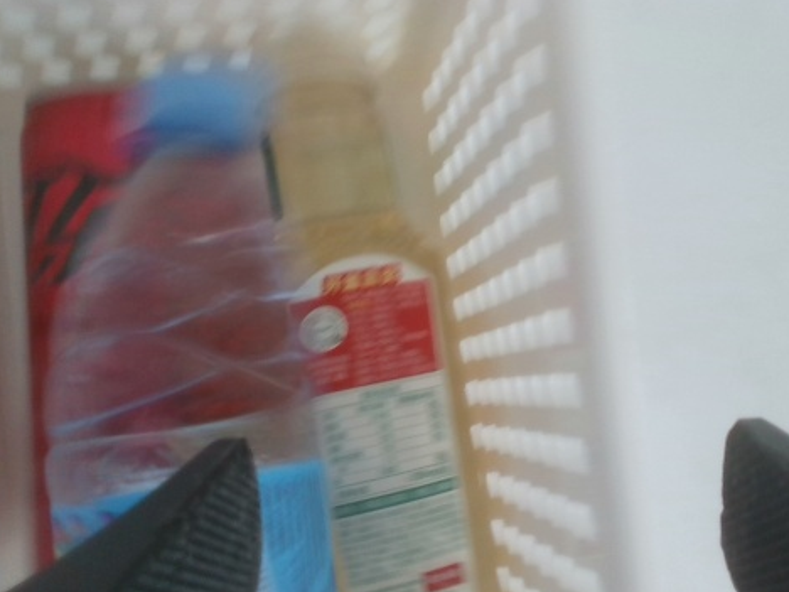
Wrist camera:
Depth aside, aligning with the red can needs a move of 122 mm to the left and 23 mm up.
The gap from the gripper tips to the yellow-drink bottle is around 113 mm.
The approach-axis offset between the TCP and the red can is 123 mm.
